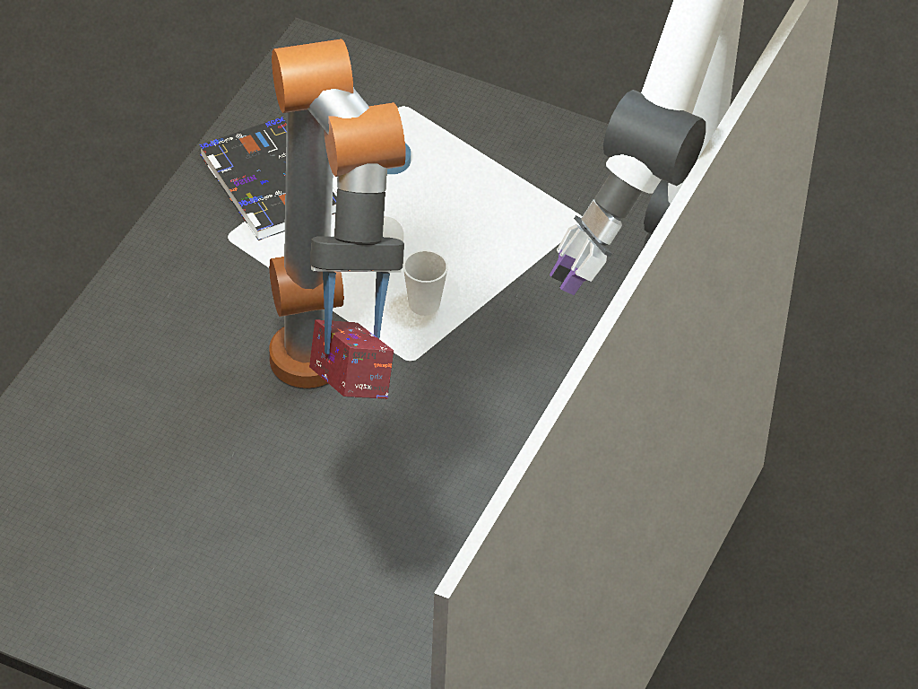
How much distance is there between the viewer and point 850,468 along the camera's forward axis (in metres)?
5.595

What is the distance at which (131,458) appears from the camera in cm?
461.0

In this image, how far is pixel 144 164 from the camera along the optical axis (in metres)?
6.087

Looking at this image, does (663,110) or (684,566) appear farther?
(684,566)

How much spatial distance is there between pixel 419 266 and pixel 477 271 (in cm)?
12.3

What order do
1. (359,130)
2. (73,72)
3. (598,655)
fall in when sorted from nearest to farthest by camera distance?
(359,130), (598,655), (73,72)

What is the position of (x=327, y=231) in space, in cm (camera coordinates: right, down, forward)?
(-19.6, -16.8, 449.5)

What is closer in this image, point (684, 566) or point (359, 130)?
point (359, 130)

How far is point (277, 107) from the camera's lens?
515.2cm

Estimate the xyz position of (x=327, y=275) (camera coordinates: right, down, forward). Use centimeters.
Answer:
(-18.6, -9.7, 425.6)

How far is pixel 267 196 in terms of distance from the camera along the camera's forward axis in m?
4.971

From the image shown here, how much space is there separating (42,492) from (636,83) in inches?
84.49

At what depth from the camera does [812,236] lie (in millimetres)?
6005

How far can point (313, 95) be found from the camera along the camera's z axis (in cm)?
420.3

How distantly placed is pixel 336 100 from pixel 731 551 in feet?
5.205

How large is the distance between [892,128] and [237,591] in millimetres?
2309

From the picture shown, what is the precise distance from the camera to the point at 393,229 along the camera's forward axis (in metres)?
4.880
